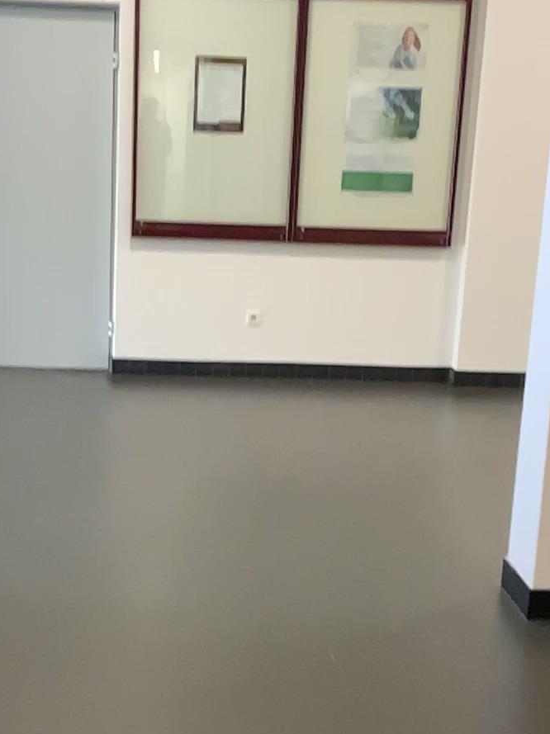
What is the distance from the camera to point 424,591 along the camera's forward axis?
4174 millimetres

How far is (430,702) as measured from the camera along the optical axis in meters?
3.37

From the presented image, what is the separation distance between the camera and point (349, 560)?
4.42 metres

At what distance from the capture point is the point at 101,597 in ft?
13.0

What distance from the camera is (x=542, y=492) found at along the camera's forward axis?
3.99 meters
